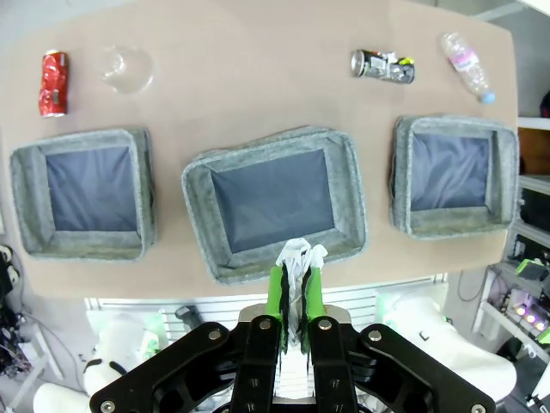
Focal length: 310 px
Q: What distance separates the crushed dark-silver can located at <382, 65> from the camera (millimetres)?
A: 485
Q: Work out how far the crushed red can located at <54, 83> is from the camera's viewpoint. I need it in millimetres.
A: 427
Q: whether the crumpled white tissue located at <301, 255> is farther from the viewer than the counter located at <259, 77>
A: no
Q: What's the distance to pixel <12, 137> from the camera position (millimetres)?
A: 447
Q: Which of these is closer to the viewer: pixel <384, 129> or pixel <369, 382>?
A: pixel <369, 382>
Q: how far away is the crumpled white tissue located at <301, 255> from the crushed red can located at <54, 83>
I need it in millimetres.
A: 549
